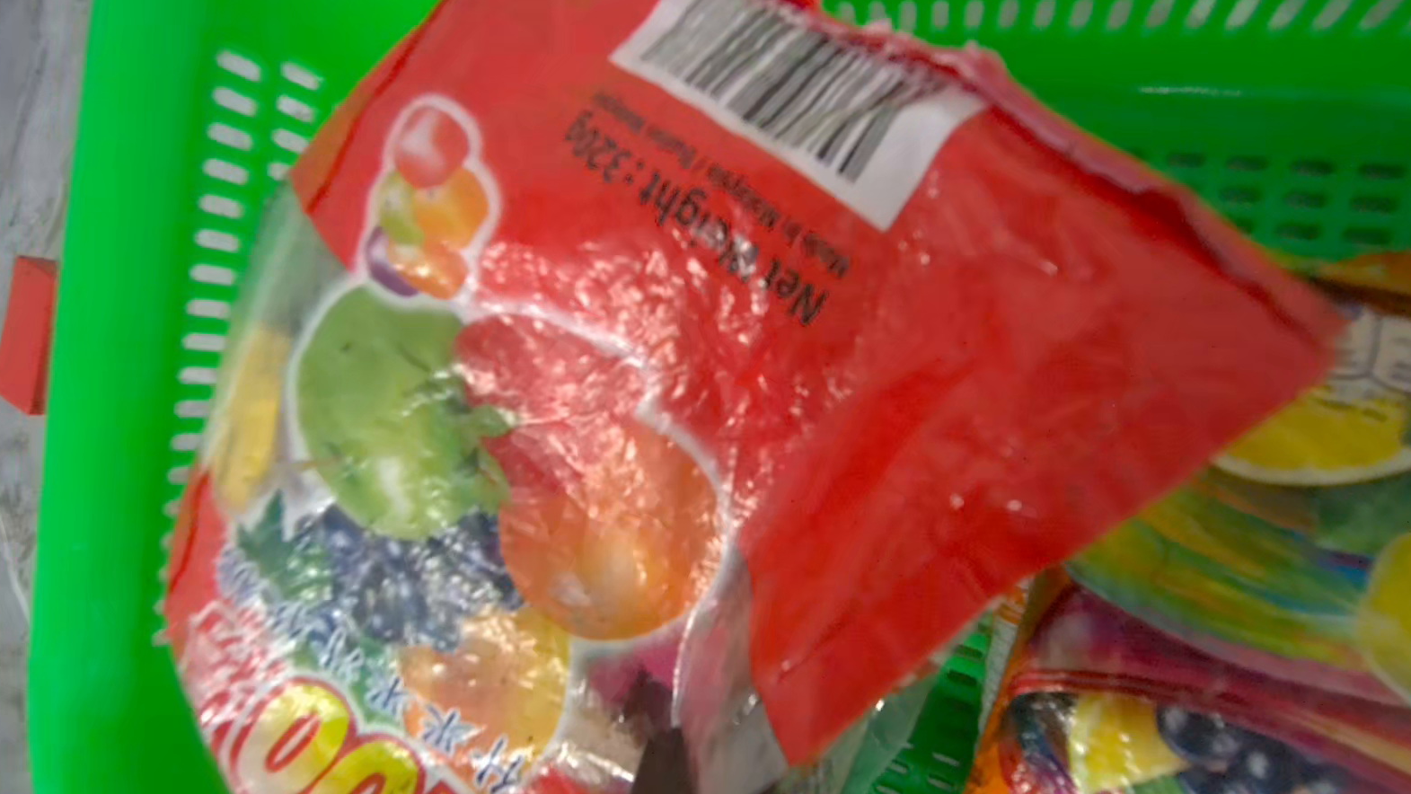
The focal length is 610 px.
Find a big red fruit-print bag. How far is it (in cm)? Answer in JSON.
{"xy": [722, 336], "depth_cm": 7.8}
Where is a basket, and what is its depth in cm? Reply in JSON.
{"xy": [1321, 44], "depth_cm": 12.2}
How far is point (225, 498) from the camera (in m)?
0.10
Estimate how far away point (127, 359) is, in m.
0.13
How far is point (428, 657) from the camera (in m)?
0.09
